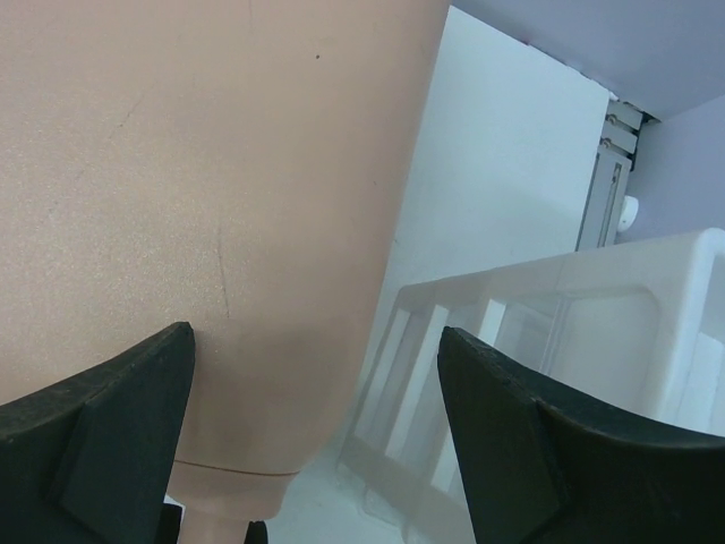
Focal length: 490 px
the point at (179, 144) camera distance: 6.2 inches
distance between the point at (455, 430) and the point at (578, 300): 5.3 inches
real distance the point at (706, 355) to the point at (418, 158): 10.6 inches
the point at (706, 355) distance from viewpoint: 10.2 inches
the point at (93, 84) z-depth: 6.0 inches
depth at the point at (595, 277): 8.9 inches
far object the point at (418, 158) vs the point at (578, 300): The point at (418, 158)
